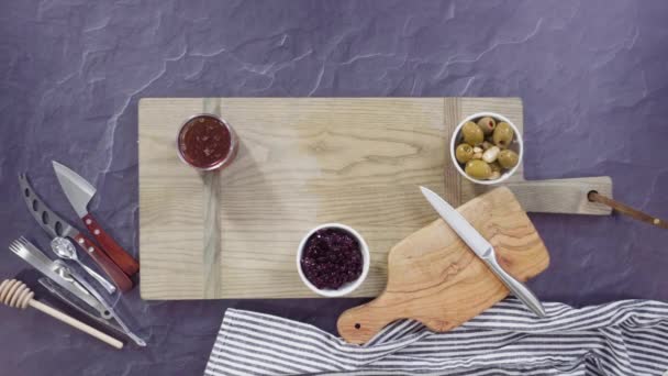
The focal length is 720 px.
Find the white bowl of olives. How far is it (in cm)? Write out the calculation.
Pixel: (487, 147)
Edges: (452, 137), (521, 158)
Span in the image = sqrt((521 - 452)**2 + (158 - 137)**2) = 72 px
Real span ~ 8.9 cm
Depth = focal length * real span / span in the image = 720 * 8.9 / 72 = 89.0 cm
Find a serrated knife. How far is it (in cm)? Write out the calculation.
Pixel: (482, 250)
Edges: (423, 187), (544, 316)
Span in the image = sqrt((544 - 423)**2 + (316 - 187)**2) = 177 px
Real span ~ 22.0 cm
Depth = focal length * real span / span in the image = 720 * 22.0 / 177 = 89.5 cm
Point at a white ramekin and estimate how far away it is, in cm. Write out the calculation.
Pixel: (348, 285)
Edges: (319, 294), (353, 230)
Span in the image = sqrt((353 - 319)**2 + (294 - 230)**2) = 72 px
Real span ~ 8.7 cm
Depth = focal length * real span / span in the image = 720 * 8.7 / 72 = 87.0 cm
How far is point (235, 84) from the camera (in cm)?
100.2
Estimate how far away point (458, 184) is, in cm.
93.0
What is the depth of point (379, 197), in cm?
92.7
